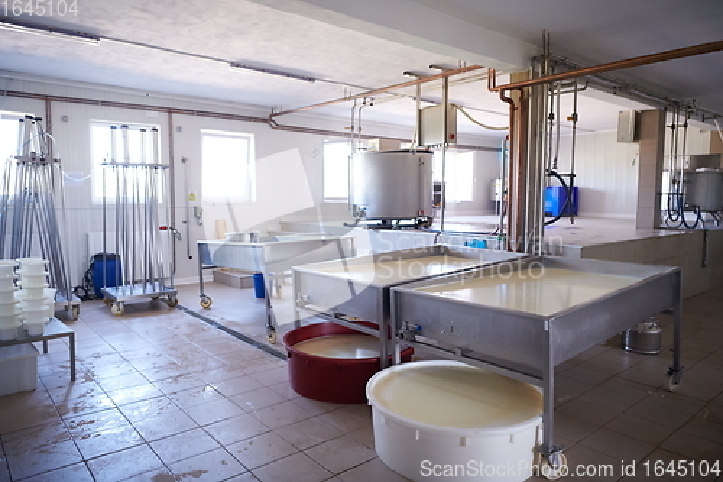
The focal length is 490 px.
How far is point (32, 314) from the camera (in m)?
3.07
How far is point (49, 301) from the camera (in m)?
3.33
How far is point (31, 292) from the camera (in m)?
3.07
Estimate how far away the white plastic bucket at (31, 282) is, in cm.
304.9
